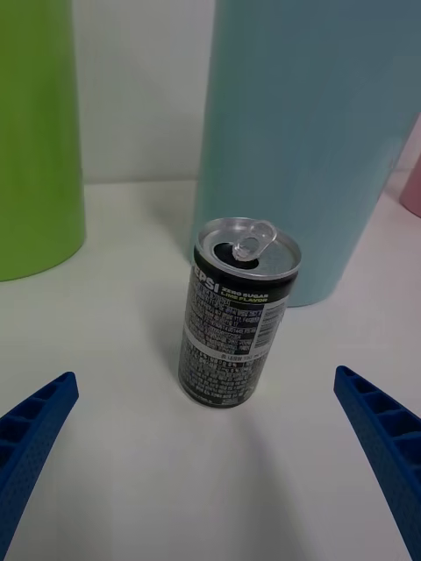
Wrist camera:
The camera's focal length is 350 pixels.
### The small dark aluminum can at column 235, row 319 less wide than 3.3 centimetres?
no

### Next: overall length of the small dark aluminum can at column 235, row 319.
around 11.1 centimetres

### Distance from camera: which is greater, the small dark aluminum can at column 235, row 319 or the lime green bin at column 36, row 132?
the lime green bin

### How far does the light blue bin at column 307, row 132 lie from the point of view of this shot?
around 21.1 centimetres

